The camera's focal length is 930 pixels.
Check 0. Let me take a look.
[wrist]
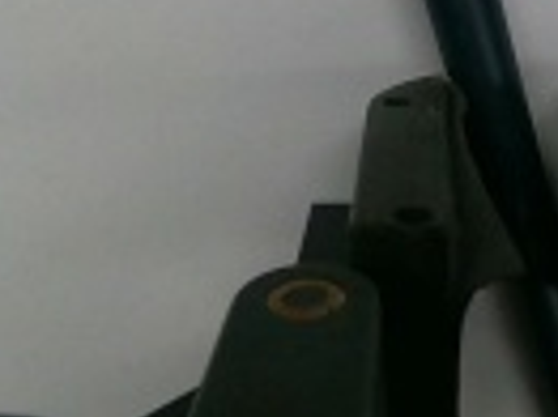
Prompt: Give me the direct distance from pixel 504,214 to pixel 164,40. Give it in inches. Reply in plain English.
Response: The distance separating pixel 504,214 and pixel 164,40 is roughly 1.7 in.

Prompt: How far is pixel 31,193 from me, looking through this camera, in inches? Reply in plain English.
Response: From where the picture was taken, pixel 31,193 is about 4.4 in away.

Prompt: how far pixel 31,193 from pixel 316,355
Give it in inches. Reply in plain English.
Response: The distance separating pixel 31,193 and pixel 316,355 is roughly 2.3 in.

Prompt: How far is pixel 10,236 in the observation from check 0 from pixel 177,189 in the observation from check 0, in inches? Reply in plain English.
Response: Measured point to point, pixel 10,236 in the observation from check 0 and pixel 177,189 in the observation from check 0 are 0.8 in apart.

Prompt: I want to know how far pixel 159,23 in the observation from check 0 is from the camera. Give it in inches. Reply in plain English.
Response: The distance between the camera and pixel 159,23 in the observation from check 0 comes out to 4.1 in.

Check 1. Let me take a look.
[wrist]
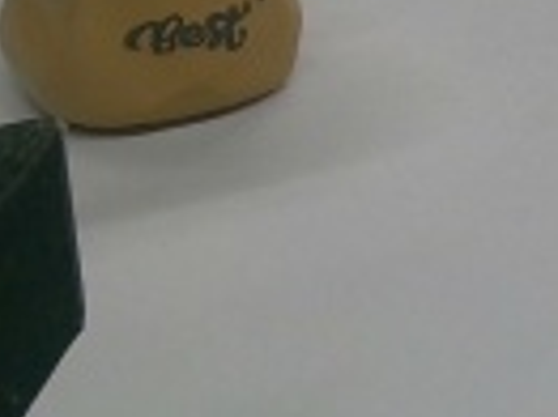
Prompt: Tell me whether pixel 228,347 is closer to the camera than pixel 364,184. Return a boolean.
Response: True

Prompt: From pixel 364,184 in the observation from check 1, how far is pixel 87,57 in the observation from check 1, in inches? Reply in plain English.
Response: The 3D distance between pixel 364,184 in the observation from check 1 and pixel 87,57 in the observation from check 1 comes to 3.1 in.

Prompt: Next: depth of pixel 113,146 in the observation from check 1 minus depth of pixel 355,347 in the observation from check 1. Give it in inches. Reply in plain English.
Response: How much farther pixel 113,146 in the observation from check 1 is than pixel 355,347 in the observation from check 1 from the camera: 2.0 in.

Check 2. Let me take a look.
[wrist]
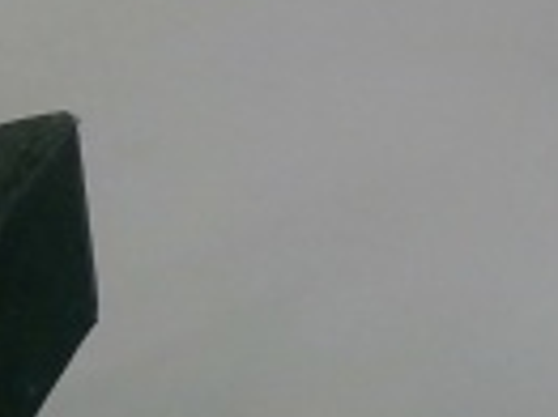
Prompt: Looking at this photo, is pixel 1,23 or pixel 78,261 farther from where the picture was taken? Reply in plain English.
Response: Of pixel 1,23 and pixel 78,261, the one with the larger depth is pixel 1,23.

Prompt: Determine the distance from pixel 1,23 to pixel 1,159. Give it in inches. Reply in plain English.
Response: Measured in 3D, the distance from pixel 1,23 to pixel 1,159 is 7.6 in.

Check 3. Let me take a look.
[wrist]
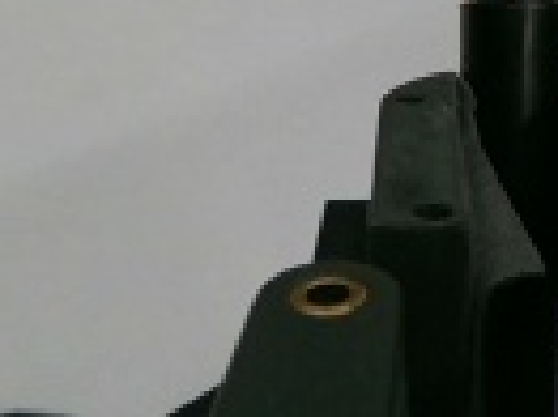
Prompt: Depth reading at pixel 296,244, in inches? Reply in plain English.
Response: Seen from the camera, pixel 296,244 lies at a depth of 7.9 in.

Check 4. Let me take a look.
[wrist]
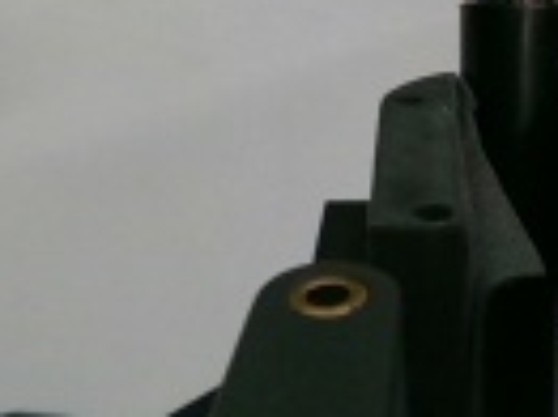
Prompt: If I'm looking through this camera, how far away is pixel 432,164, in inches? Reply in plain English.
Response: The z-distance from the camera to pixel 432,164 is 3.0 in.

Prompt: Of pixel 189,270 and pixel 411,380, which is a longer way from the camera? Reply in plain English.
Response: Checking pixel 189,270 against pixel 411,380, the farther from the camera turns out to be pixel 189,270.

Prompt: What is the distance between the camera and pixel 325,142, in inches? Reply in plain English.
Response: In this image, the depth of pixel 325,142 is roughly 8.5 in.

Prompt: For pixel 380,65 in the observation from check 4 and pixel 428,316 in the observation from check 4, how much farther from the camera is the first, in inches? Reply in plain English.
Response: Seen from the camera, pixel 380,65 in the observation from check 4 lies further off than pixel 428,316 in the observation from check 4 by about 6.6 in.

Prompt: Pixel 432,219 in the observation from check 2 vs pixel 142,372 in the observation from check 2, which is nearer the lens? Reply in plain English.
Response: Of pixel 432,219 in the observation from check 2 and pixel 142,372 in the observation from check 2, the shallower in depth is pixel 142,372 in the observation from check 2.

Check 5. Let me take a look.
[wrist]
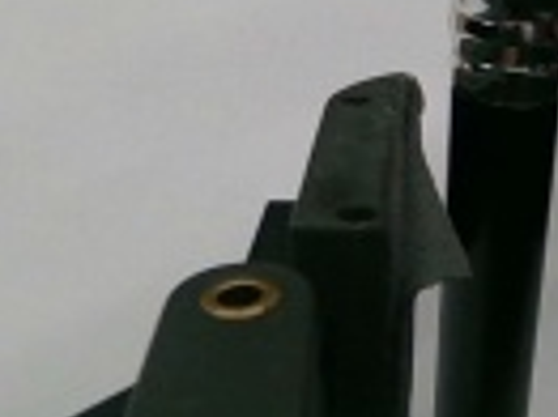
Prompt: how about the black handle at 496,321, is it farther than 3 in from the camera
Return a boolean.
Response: True

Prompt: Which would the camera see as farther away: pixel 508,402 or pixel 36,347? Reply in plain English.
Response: Comparing how far pixel 508,402 and pixel 36,347 are from the camera, the farther is pixel 36,347.

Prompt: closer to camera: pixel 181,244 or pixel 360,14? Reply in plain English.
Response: For pixel 181,244 versus pixel 360,14, closer to the camera is pixel 181,244.

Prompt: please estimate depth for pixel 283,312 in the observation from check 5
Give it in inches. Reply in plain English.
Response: From the lens, pixel 283,312 in the observation from check 5 is about 2.8 in away.

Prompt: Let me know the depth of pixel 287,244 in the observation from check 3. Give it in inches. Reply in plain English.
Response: The camera sees pixel 287,244 in the observation from check 3 at a depth of 7.9 in.

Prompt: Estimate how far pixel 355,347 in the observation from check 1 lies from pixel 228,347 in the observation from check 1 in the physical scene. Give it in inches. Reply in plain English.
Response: Pixel 228,347 in the observation from check 1 and pixel 355,347 in the observation from check 1 are 1.1 in apart.

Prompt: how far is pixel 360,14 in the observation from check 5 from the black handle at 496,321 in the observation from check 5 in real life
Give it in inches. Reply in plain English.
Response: A string stretched from the black handle at 496,321 in the observation from check 5 to pixel 360,14 in the observation from check 5 would measure 7.9 in.

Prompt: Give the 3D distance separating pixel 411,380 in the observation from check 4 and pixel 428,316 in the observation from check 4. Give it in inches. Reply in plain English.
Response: The real-world distance between pixel 411,380 in the observation from check 4 and pixel 428,316 in the observation from check 4 is approximately 0.2 in.

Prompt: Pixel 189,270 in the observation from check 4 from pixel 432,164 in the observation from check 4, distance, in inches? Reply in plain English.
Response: Pixel 189,270 in the observation from check 4 and pixel 432,164 in the observation from check 4 are 4.4 in apart.

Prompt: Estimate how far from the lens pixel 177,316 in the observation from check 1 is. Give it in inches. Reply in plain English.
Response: The estimated depth of pixel 177,316 in the observation from check 1 from the camera is 8.4 in.

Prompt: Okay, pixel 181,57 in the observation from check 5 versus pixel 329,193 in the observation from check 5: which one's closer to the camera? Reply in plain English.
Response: Depth-wise, of pixel 181,57 in the observation from check 5 and pixel 329,193 in the observation from check 5, the nearer is pixel 329,193 in the observation from check 5.

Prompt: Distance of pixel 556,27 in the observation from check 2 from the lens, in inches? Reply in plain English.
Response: The distance between the lens and pixel 556,27 in the observation from check 2 is 10.6 in.

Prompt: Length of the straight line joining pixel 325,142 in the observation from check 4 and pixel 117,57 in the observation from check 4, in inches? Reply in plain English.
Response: The Euclidean distance from pixel 325,142 in the observation from check 4 to pixel 117,57 in the observation from check 4 measures 2.3 in.

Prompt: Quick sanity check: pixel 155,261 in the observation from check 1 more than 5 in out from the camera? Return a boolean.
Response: True

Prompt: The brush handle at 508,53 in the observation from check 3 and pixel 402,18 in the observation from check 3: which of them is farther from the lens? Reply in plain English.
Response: Measured from the camera, the farther of the brush handle at 508,53 in the observation from check 3 and pixel 402,18 in the observation from check 3 is pixel 402,18 in the observation from check 3.

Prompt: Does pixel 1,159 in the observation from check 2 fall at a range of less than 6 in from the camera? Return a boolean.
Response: True

